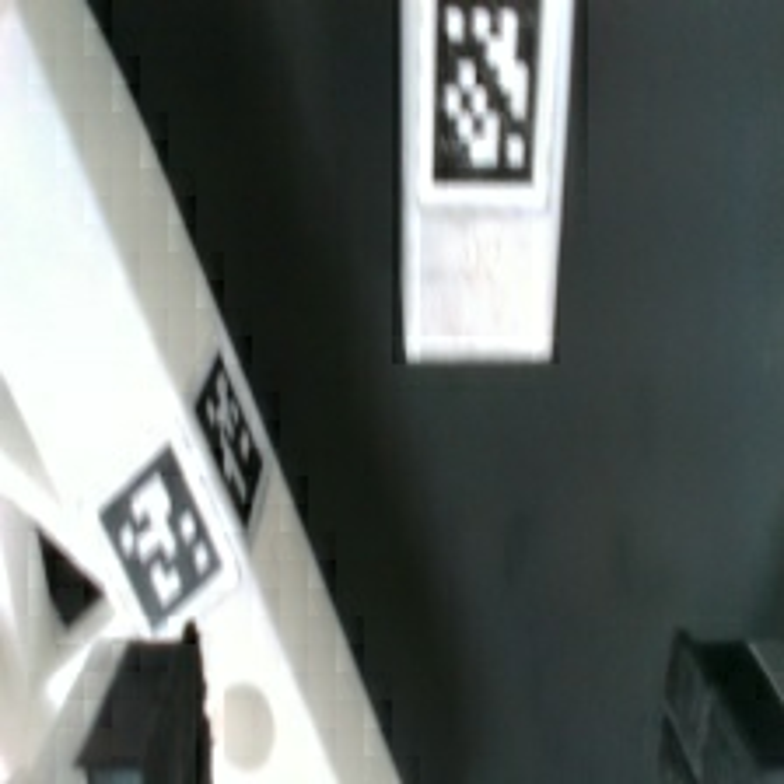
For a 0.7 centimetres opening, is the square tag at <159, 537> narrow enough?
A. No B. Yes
A
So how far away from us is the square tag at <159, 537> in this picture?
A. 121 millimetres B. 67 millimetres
A
